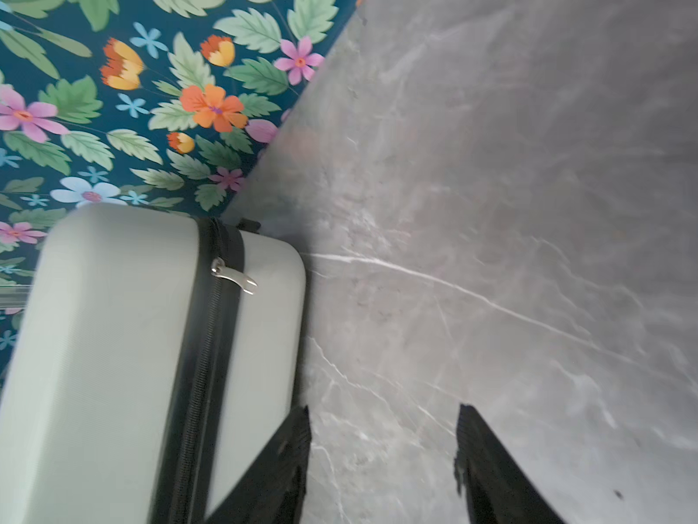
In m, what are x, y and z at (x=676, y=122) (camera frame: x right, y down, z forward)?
(0.164, -0.065, 0.127)

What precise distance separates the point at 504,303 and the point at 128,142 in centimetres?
53.4

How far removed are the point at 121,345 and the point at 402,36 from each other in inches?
13.51

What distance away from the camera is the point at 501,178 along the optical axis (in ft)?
0.628

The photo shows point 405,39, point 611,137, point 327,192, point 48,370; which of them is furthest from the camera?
point 327,192

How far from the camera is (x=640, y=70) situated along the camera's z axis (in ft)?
0.453

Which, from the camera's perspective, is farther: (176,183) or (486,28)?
(176,183)

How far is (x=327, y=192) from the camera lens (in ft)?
1.111

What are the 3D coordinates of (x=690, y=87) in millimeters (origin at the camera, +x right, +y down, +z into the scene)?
(168, -80, 123)

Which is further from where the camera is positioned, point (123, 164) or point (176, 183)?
point (176, 183)

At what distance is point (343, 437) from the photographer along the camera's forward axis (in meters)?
0.294

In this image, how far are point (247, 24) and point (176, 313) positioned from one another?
31.3cm

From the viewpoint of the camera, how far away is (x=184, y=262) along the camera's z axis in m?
0.268

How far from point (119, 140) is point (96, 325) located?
0.325m

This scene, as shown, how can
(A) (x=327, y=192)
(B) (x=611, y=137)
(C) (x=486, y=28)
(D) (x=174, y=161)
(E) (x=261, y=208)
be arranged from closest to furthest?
(B) (x=611, y=137)
(C) (x=486, y=28)
(A) (x=327, y=192)
(E) (x=261, y=208)
(D) (x=174, y=161)

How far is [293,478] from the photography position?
77 millimetres

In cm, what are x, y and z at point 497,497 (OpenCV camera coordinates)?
(3.1, 4.6, 6.0)

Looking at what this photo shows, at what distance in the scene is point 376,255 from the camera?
275mm

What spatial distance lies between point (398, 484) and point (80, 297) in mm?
280

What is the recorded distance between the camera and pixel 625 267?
140mm

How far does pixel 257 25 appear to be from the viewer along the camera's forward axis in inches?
13.88

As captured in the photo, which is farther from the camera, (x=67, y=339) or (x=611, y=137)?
(x=67, y=339)

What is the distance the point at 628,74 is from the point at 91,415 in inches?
16.00
